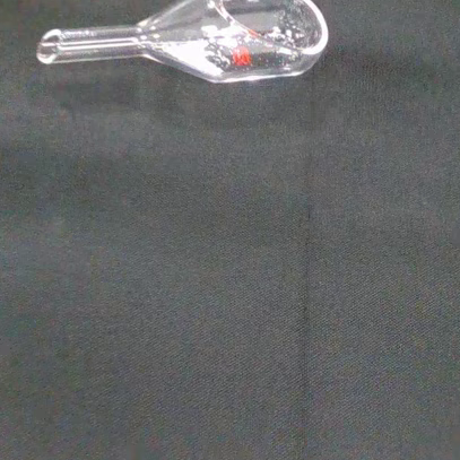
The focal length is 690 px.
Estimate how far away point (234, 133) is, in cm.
26.1
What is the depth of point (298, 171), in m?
0.260
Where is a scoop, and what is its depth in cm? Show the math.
Position in the image: (215, 33)
Edge pixels: (36, 52), (326, 23)
Span in pixels = √((326 − 36)² + (52 − 23)²) = 291 px
True span ≈ 11.0 cm
Depth = focal length × true span ÷ span in pixels = 690 × 11.0 ÷ 291 = 26.1 cm
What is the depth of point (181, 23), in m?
0.254
